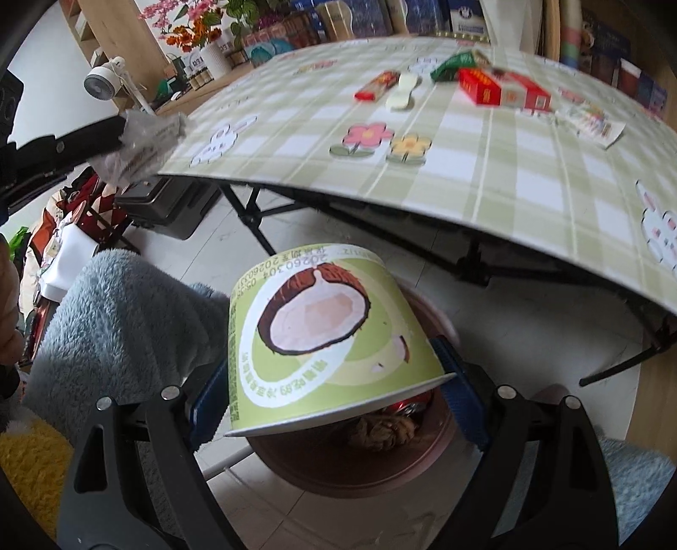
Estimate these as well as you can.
depth from camera for the spot at [297, 173]
Report lengths in meters.
Answer:
0.188 m
What's the range from the camera to the spot at [555, 337] (meters)?
Answer:
0.466 m
i need the depth for the spot at [383, 275]
Report lengths in meters.
Answer:
0.094 m
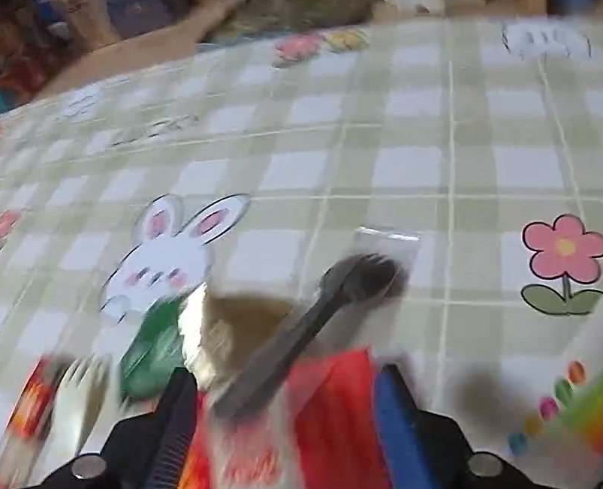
depth from camera for the spot at [289, 154]
Report lengths in meters.
Answer:
0.281 m
What's the range from the camera to the spot at [543, 282] (meters)?
Answer:
0.179 m
i need the depth for the spot at [465, 254]
Report lengths in meters.
Answer:
0.200 m
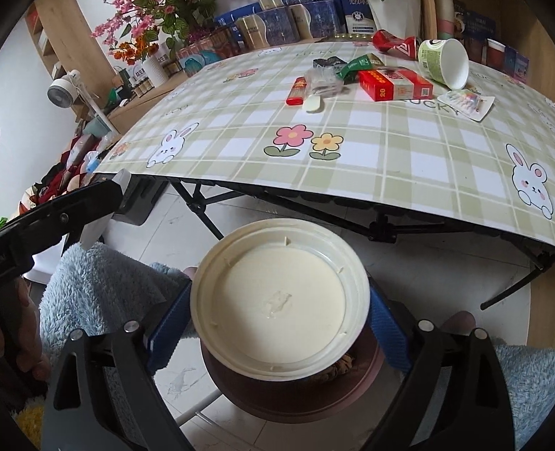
depth from camera for the spot at [265, 125]
Report lengths in meters.
Answer:
0.243 m
What's the range from the camera to the spot at [326, 280] (meters)?
Answer:
0.115 m
i need the depth for the spot at [375, 292]
Report lengths in meters.
Answer:
0.095 m
